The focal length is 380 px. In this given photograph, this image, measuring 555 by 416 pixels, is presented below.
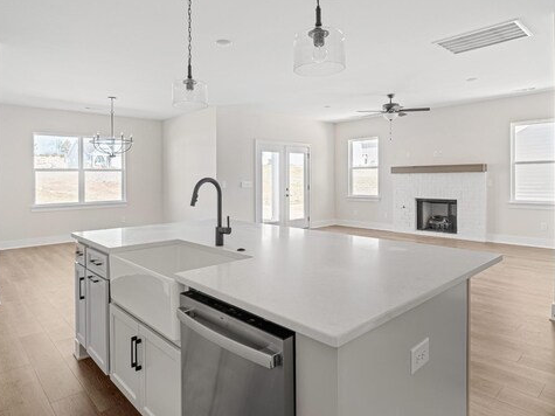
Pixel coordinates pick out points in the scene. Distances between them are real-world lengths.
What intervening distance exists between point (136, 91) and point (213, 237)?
14.7 ft

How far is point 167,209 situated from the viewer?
8604mm

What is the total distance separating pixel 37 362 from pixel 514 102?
7636 millimetres

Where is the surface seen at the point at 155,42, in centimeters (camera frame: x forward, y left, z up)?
(384, 123, 168)

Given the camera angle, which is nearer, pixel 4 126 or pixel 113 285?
pixel 113 285

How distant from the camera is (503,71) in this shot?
502 cm

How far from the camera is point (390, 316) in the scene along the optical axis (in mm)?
1054

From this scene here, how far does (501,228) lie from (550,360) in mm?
4919

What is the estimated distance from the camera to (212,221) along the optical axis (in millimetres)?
3268

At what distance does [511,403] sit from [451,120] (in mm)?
6464

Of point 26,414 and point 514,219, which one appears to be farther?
point 514,219

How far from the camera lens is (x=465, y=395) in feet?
5.14

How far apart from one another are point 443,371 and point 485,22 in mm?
3314

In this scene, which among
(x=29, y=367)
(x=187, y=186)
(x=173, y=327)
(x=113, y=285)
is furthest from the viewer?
(x=187, y=186)

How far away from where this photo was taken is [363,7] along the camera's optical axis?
3085 millimetres

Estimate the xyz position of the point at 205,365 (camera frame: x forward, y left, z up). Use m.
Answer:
(1.33, 0.25, -0.54)

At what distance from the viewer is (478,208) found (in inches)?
278

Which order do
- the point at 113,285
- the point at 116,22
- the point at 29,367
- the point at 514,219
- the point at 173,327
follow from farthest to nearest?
the point at 514,219
the point at 116,22
the point at 29,367
the point at 113,285
the point at 173,327

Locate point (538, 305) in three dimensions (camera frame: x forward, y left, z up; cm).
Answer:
(356, -246, -92)

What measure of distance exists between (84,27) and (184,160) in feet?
15.2

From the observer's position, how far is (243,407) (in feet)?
3.88

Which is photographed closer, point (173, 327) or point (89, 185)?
point (173, 327)

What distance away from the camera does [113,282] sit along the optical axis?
2.09m
